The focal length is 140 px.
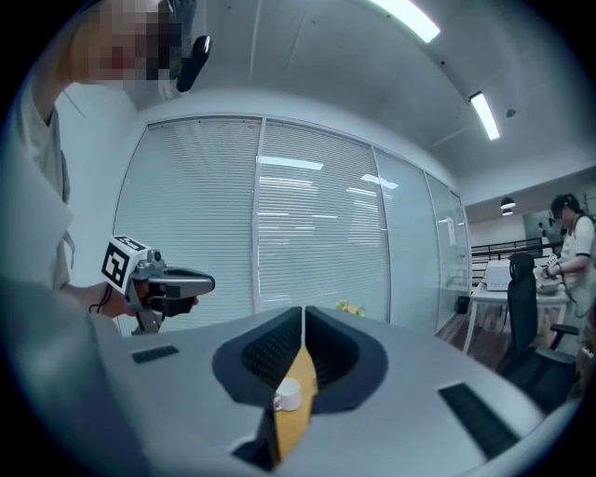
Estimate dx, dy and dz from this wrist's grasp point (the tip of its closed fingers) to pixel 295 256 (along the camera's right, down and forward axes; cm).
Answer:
(-3.7, 7.1, 80.4)

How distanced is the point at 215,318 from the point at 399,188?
2007 mm

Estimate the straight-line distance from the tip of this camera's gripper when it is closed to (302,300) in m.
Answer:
0.86

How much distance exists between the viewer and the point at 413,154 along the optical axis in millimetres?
1563

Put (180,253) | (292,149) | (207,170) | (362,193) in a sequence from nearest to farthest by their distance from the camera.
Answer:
(180,253) < (207,170) < (292,149) < (362,193)

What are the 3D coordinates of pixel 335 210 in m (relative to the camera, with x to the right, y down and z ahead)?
(0.252, -0.210, 1.036)

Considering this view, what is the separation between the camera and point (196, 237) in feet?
2.42

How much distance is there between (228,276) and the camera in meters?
0.77

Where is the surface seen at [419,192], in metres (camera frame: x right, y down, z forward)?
(1.514, -0.588, 1.460)

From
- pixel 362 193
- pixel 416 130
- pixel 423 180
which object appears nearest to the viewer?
pixel 362 193

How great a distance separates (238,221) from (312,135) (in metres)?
0.96

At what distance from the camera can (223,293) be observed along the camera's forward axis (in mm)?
751

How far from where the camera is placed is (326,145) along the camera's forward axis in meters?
1.09

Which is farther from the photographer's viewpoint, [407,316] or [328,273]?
[407,316]

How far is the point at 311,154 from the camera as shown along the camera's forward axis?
1037mm

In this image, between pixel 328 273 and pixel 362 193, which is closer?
pixel 328 273

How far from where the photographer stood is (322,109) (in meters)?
1.15

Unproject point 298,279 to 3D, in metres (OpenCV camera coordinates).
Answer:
(-0.026, 0.271, 0.900)

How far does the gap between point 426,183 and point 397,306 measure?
174.2cm

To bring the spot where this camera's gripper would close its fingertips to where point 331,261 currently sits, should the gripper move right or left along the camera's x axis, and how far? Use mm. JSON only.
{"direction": "right", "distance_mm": 218}

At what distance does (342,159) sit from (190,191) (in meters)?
1.21

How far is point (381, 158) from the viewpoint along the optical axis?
4.244ft

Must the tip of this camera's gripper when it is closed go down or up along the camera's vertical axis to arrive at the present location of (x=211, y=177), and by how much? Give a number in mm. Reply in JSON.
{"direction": "up", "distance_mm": 456}

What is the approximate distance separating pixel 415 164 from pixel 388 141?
548 mm

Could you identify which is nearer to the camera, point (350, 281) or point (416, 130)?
point (350, 281)

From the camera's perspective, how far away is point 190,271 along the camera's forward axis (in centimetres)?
21.2

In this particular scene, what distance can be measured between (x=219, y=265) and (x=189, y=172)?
2.184 ft
